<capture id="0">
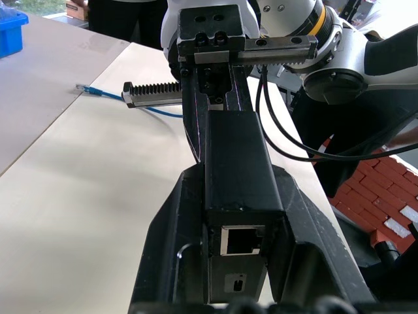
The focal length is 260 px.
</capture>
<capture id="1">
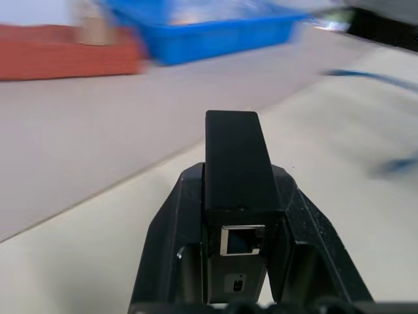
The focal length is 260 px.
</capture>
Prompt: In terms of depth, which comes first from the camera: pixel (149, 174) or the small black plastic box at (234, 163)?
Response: the small black plastic box at (234, 163)

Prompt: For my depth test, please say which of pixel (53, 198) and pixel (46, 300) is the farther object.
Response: pixel (53, 198)

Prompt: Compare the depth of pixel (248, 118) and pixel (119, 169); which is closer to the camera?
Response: pixel (248, 118)

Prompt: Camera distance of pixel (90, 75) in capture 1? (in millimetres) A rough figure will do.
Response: roughly 334mm

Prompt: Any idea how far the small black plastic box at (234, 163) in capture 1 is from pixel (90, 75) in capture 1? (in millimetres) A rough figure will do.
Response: roughly 328mm

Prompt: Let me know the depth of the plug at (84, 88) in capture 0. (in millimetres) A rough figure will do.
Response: roughly 406mm

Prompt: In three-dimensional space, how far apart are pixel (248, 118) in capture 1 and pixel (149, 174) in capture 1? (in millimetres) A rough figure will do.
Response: roughly 146mm

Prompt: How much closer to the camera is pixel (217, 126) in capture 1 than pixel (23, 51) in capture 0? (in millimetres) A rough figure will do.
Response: 374mm

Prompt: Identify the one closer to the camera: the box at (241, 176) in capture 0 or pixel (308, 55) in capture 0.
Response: the box at (241, 176) in capture 0

